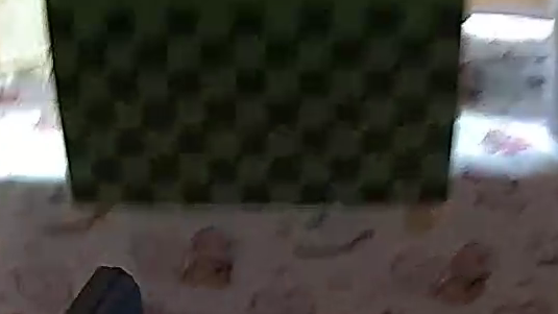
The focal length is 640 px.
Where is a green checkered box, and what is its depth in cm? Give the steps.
Position in the image: (250, 58)
Opposite edges: (53, 60), (458, 55)
Span in pixels = sqrt((458 - 53)^2 + (60 - 55)^2) = 405 px
Real span: about 16.6 cm
Distance from the camera = focal length * real span / span in pixels = 640 * 16.6 / 405 = 26.2 cm
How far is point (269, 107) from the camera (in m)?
0.26
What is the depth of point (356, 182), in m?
0.28
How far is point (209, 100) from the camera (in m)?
0.26
